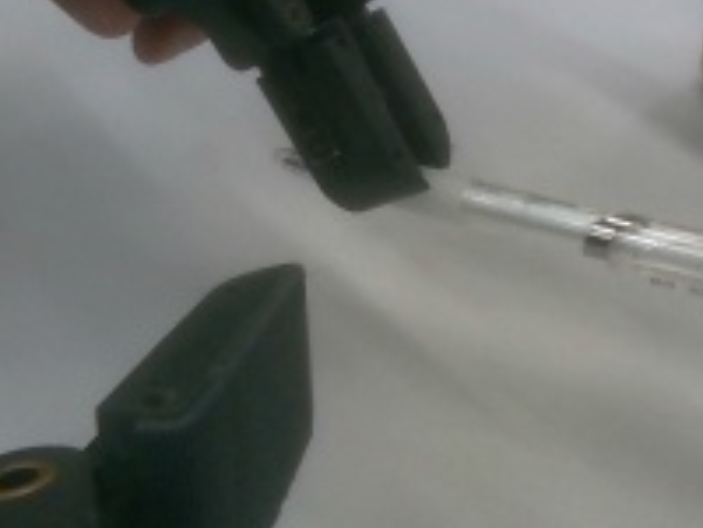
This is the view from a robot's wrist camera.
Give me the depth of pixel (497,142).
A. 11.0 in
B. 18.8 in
A. 11.0 in

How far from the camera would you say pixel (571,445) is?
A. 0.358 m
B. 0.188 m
B. 0.188 m

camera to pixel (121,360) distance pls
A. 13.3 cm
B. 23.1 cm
B. 23.1 cm

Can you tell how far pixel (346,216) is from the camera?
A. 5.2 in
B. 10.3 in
B. 10.3 in

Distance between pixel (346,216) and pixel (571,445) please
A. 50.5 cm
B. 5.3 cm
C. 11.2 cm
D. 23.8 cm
C. 11.2 cm

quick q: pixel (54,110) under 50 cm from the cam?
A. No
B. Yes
B. Yes

